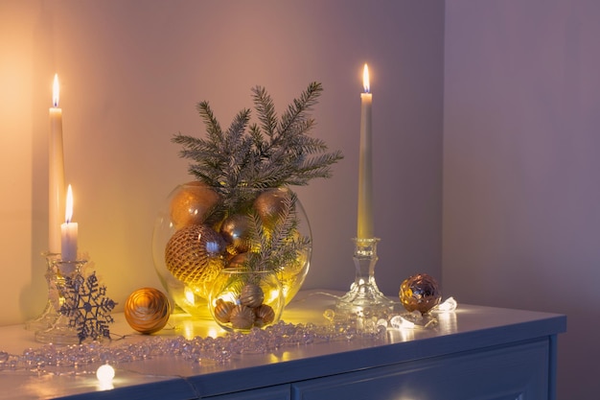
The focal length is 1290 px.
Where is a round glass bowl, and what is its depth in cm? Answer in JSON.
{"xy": [227, 239], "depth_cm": 175.0}
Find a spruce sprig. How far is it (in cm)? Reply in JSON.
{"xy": [259, 146], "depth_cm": 181.8}
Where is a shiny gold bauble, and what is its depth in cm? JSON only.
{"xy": [195, 254], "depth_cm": 172.7}
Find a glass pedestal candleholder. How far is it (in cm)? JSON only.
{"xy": [57, 300], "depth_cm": 168.5}
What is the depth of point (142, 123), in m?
1.947
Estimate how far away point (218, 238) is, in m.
1.736
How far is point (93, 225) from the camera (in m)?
1.891
